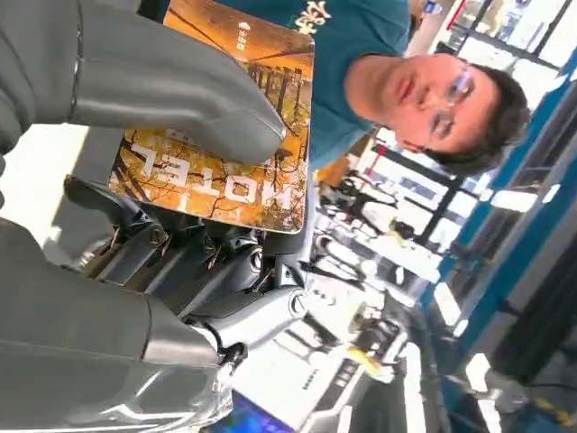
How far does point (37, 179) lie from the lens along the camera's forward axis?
1.724 feet

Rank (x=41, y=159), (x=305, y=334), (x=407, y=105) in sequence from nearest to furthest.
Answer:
(x=41, y=159)
(x=407, y=105)
(x=305, y=334)

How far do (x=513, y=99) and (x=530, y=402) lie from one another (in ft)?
5.482

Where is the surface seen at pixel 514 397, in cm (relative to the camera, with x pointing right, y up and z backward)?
(102.9, -82.7, -180.3)

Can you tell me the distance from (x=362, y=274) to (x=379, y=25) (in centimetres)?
160.2

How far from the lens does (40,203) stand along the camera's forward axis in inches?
21.85

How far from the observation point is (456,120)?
684mm

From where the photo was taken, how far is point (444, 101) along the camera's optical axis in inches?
26.60

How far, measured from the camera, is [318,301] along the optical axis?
80.48 inches

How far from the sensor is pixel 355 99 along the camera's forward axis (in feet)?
2.517

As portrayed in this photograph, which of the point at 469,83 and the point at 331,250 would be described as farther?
the point at 331,250

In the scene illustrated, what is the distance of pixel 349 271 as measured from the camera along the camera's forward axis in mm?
2232

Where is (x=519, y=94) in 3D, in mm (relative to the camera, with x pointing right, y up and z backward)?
(388, 205, -669)

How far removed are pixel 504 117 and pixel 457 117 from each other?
75mm

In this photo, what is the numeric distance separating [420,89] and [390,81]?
5.6cm

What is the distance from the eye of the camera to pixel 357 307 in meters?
2.035

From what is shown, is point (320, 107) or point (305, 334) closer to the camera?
point (320, 107)
